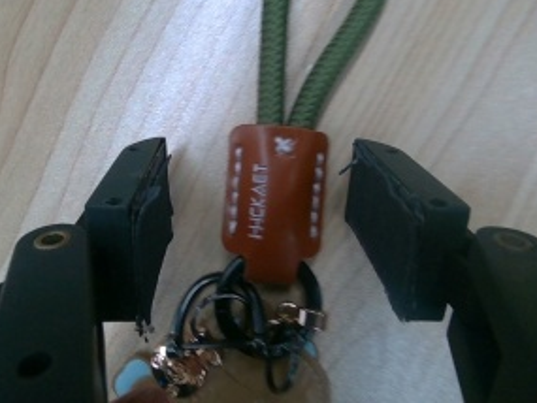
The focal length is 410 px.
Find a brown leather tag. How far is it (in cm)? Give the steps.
Position in the image: (276, 153)
Opposite edges: (268, 283), (280, 127)
Span in pixels = sqrt((280 - 268)^2 + (283 - 127)^2) = 156 px
Actual span ≈ 4.0 cm
Distance = focal length * actual span / span in pixels = 410 * 4.0 / 156 = 10.5 cm
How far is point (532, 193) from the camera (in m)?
0.110
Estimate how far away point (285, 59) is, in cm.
11.0
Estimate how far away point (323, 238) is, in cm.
11.3
